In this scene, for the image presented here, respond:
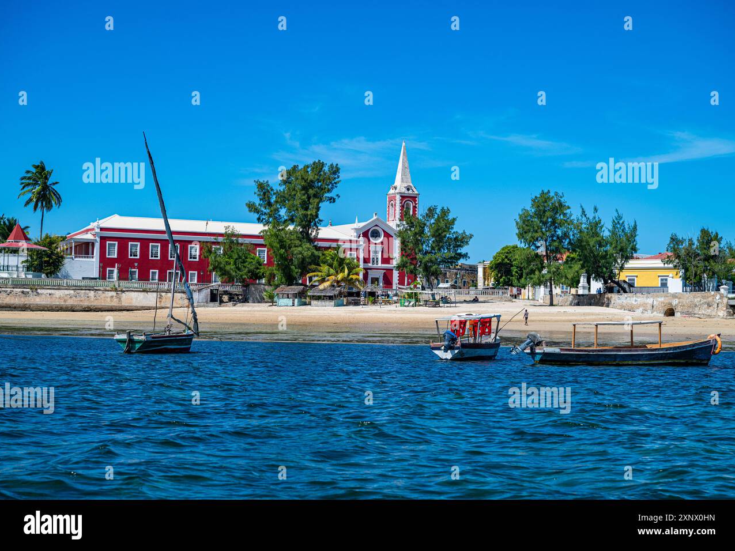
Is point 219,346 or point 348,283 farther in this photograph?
point 348,283

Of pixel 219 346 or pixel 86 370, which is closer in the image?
pixel 86 370

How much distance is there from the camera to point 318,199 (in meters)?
74.6

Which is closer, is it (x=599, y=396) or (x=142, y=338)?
(x=599, y=396)

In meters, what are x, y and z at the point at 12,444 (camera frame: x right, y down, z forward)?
(-7.08, 3.38, 13.66)

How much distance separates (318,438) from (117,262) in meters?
69.3

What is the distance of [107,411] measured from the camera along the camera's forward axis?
1758 centimetres

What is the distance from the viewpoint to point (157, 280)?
74.6m

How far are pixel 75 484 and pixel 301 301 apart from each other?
5409 cm

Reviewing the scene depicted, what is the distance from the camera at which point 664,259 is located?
75342 mm

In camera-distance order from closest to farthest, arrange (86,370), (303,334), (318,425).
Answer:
(318,425), (86,370), (303,334)

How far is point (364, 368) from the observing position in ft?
92.5

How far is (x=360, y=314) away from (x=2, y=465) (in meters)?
45.5

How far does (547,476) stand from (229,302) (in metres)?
58.2

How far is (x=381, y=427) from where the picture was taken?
623 inches

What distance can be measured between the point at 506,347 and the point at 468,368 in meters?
9.79

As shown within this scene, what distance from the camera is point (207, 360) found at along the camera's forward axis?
101 ft

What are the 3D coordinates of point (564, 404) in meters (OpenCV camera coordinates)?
(5.61, 3.70, 19.48)

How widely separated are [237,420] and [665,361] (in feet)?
70.9

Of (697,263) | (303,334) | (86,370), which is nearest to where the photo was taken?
(86,370)

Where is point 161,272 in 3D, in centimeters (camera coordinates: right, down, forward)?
(-2406, -37, 7988)

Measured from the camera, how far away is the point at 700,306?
5555cm

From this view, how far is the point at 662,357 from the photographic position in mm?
30399
